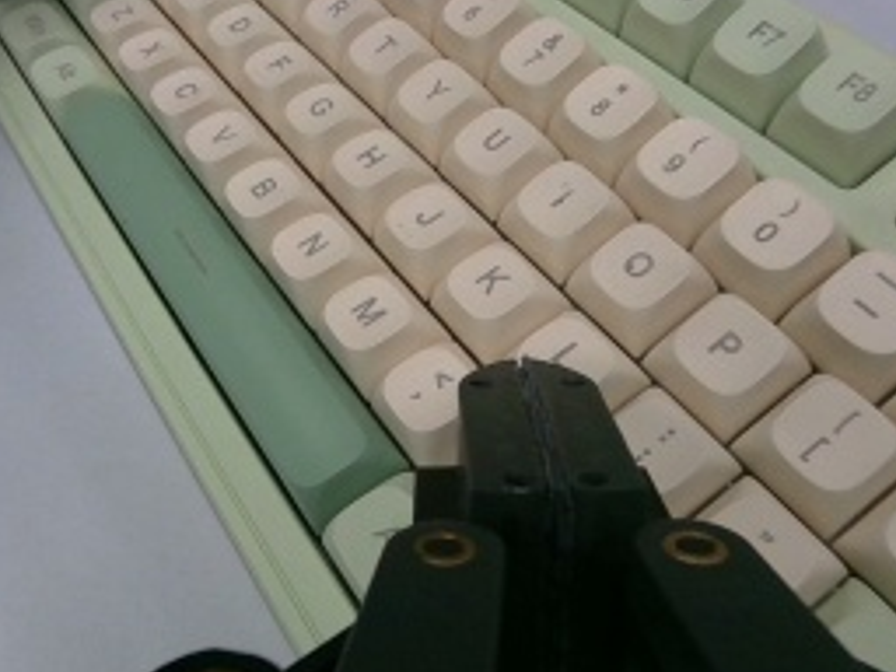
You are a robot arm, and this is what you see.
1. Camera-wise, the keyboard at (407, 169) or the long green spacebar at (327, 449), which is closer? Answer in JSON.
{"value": "long green spacebar"}
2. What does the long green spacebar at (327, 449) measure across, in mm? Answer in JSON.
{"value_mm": 17}
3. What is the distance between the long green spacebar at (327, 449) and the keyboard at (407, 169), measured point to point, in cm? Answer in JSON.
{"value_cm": 6}
